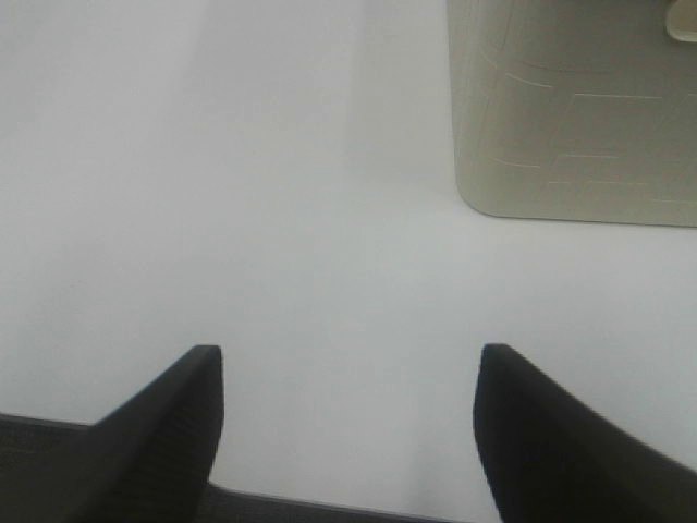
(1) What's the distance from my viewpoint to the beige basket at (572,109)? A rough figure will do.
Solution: around 12 inches
